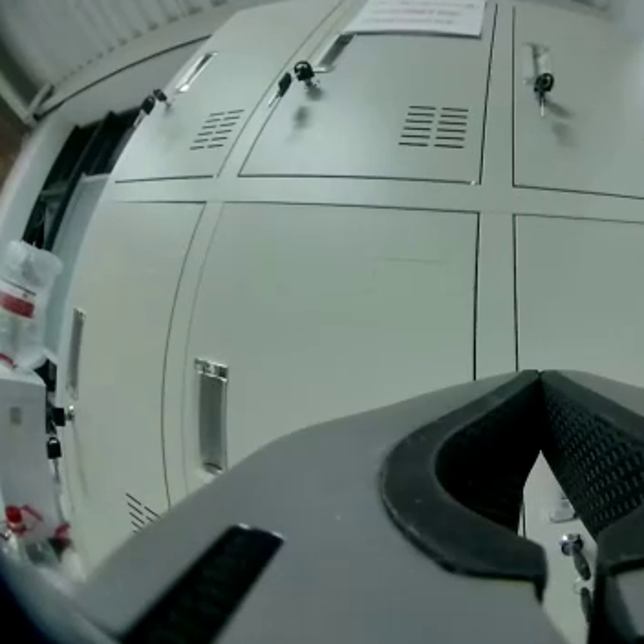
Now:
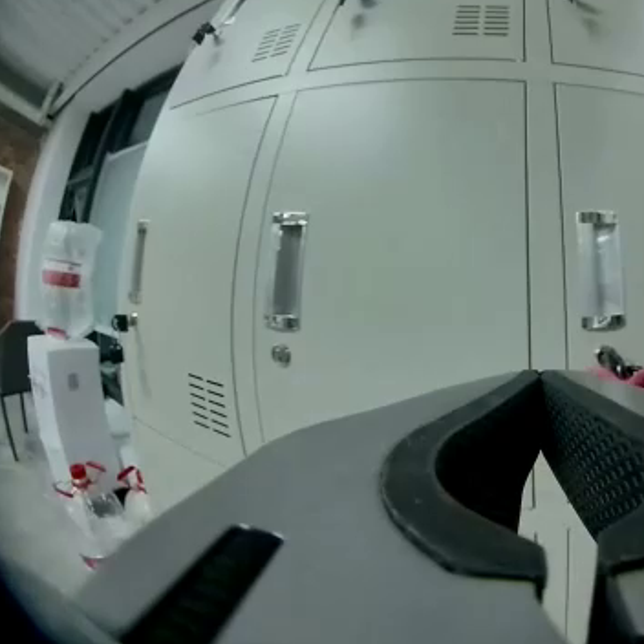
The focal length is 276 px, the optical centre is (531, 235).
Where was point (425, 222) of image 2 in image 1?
[352, 396]
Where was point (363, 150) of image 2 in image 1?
[286, 295]
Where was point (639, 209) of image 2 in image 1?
[609, 372]
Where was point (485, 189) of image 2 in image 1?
[423, 358]
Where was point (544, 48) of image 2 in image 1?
[504, 165]
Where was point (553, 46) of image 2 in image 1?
[515, 162]
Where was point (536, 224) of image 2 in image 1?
hidden
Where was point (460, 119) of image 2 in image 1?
[397, 263]
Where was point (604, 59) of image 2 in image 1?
[574, 176]
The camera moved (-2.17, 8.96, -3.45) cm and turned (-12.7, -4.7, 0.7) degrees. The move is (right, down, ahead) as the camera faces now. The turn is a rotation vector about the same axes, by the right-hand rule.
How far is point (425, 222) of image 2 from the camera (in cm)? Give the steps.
In image 1: (352, 396)
Lens distortion: too large to triangulate
Depth by eye ≈ 23.0 cm
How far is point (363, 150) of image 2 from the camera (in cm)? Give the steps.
In image 1: (286, 295)
Lens distortion: too large to triangulate
Depth by eye ≈ 23.5 cm
